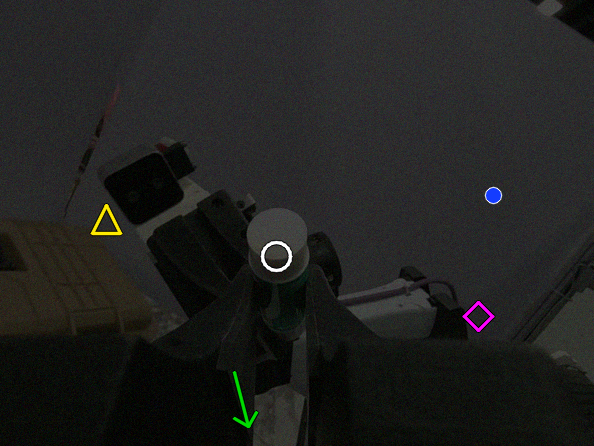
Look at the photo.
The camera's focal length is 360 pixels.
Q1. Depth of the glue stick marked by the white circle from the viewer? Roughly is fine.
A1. About 110 millimetres

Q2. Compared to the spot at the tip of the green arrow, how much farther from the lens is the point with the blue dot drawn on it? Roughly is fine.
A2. About 657 millimetres

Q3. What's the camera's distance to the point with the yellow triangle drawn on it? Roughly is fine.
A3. About 891 millimetres

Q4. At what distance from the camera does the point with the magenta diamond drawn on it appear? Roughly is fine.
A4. About 807 millimetres

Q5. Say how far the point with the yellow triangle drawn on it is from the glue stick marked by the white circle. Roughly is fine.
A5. About 912 millimetres

